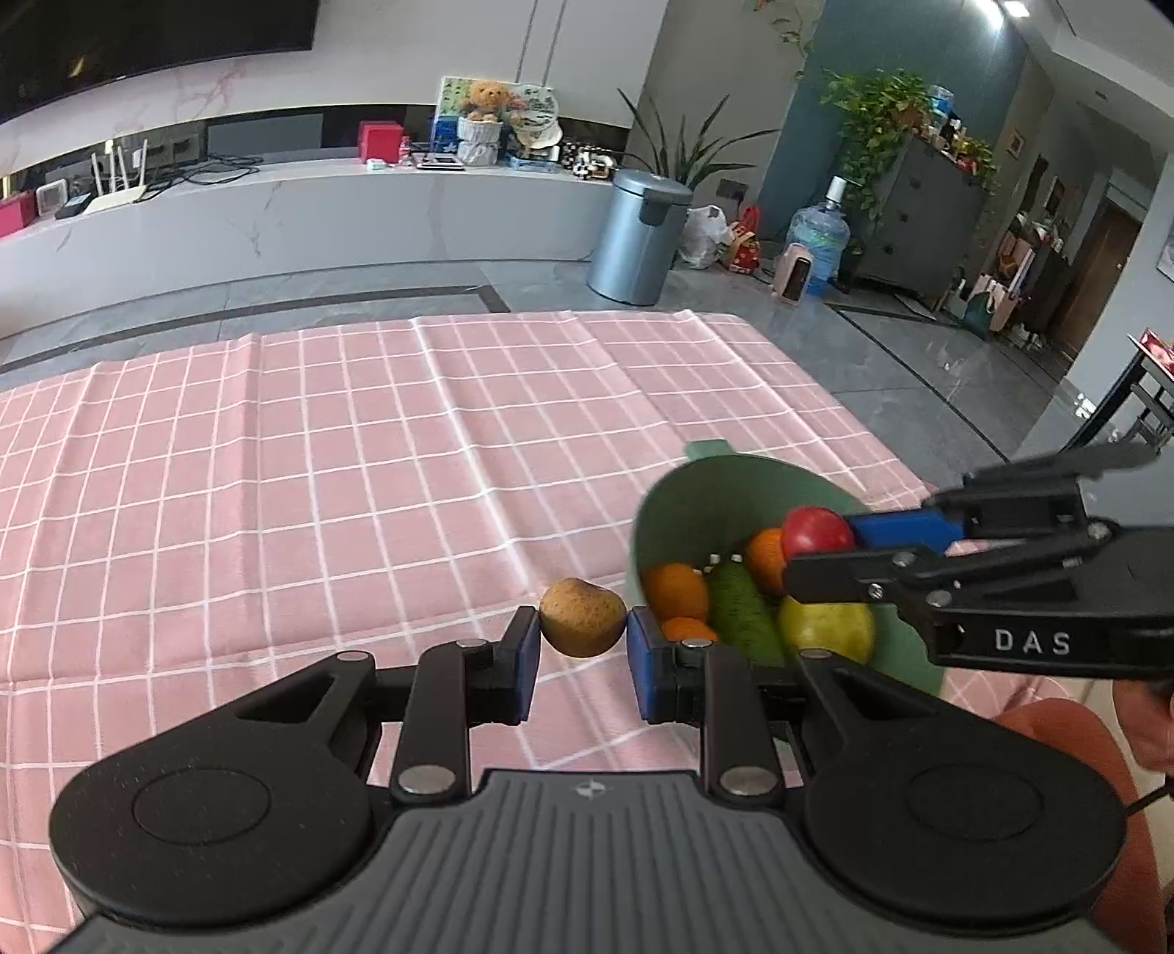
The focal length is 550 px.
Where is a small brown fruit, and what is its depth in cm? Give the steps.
Pixel: (582, 617)
Endpoints: (567, 656), (594, 584)
Size in pixels = sqrt((594 - 567)**2 + (656 - 584)**2) = 77 px
Physical size ~ 2.3 cm
Depth = focal length * physical size / size in pixels = 550 * 2.3 / 77 = 16.4 cm
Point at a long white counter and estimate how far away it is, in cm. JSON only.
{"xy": [294, 213], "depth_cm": 124.4}
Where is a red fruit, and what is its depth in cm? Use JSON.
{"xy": [815, 530], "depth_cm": 17.5}
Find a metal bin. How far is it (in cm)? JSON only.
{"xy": [640, 235], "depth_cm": 146.7}
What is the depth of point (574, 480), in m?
0.397
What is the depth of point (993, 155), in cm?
244.9
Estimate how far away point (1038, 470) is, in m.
0.145
